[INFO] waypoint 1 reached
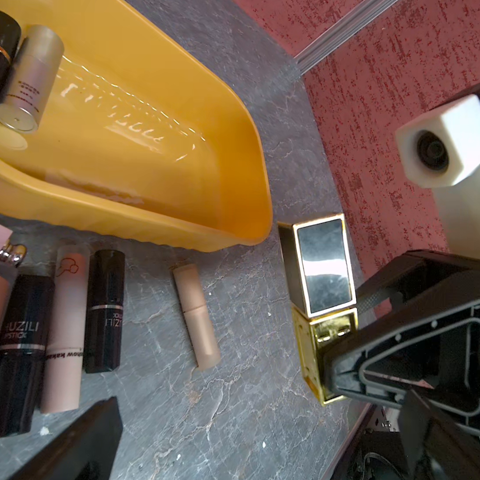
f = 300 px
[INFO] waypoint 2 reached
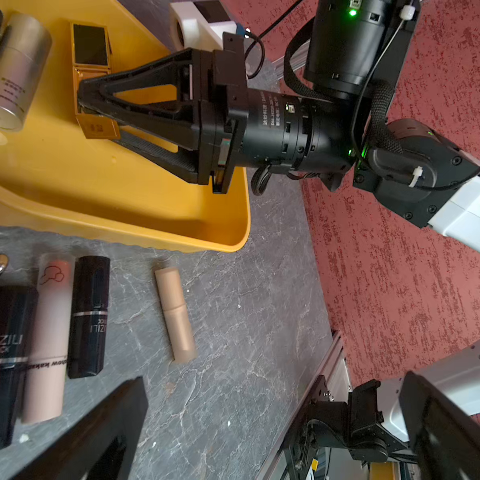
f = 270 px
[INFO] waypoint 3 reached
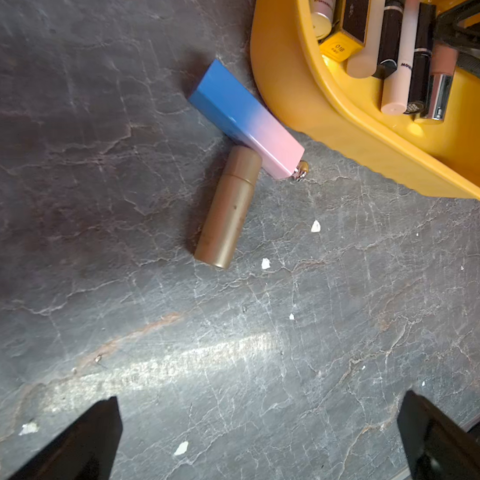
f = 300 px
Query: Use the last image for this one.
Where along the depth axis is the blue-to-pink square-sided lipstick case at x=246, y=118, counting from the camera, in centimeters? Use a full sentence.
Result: The image puts the blue-to-pink square-sided lipstick case at x=246, y=118 at a depth of 16.1cm.
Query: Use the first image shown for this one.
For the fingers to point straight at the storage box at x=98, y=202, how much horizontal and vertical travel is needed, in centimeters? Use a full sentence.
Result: The in-plane displacement between the gripper axis and the storage box at x=98, y=202 amounts to 8.8cm left and 3.5cm up.
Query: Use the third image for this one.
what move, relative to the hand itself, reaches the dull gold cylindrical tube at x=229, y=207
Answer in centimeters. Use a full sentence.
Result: The hand-frame displacement from the fingertips to the dull gold cylindrical tube at x=229, y=207 is 1.7cm left, 3.2cm up and 9.1cm forward.
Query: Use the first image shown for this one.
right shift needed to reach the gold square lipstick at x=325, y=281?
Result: Yes.
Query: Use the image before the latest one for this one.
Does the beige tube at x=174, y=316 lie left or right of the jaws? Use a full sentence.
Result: To grasp the beige tube at x=174, y=316, the jaws have to slide left.
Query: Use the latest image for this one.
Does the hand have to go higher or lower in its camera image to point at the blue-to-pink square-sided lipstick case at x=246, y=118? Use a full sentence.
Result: In the camera picture, the vertical way to aim at the blue-to-pink square-sided lipstick case at x=246, y=118 is up.
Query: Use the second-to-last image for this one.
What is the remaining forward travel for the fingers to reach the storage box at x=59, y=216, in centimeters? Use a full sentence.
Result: In the gripper's forward direction, the gap from the tips to the storage box at x=59, y=216 measures 6.2cm.
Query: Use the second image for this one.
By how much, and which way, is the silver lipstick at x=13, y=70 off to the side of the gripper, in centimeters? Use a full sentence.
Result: Relative to the jaws, the side-to-side position of the silver lipstick at x=13, y=70 is 16.0cm left.
